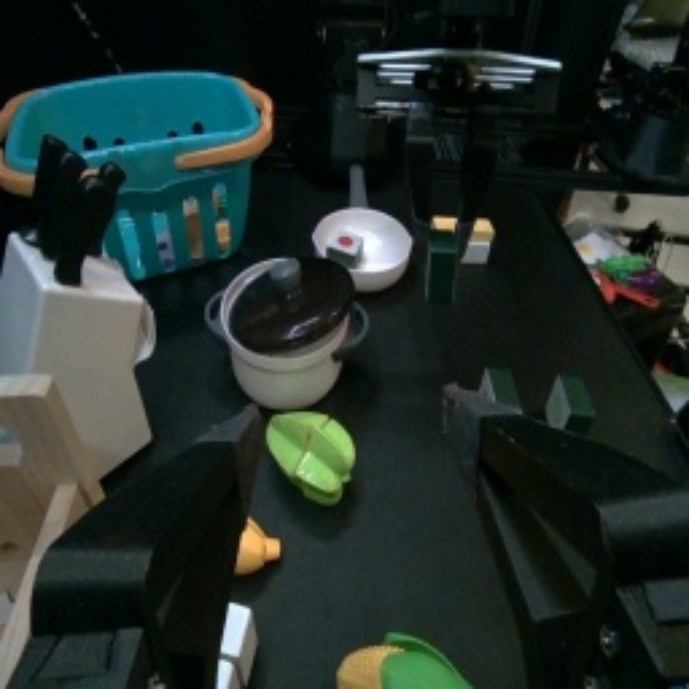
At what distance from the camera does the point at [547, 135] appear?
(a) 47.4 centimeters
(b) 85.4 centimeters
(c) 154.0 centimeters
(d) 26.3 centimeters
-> b
